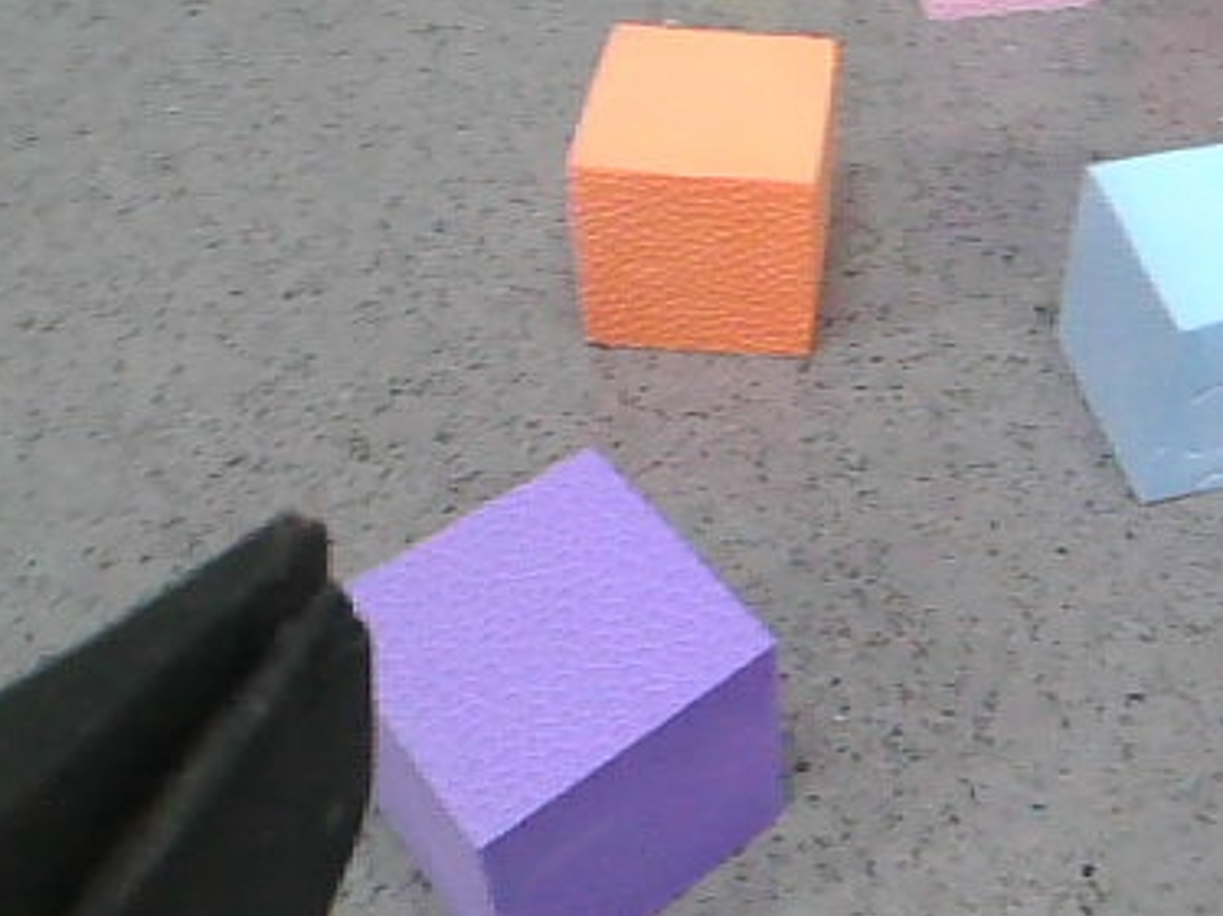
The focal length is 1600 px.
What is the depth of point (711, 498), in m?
0.38
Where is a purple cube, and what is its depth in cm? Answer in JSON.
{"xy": [577, 685], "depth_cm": 27.4}
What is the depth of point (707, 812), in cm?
29.9
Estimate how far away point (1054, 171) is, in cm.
47.7
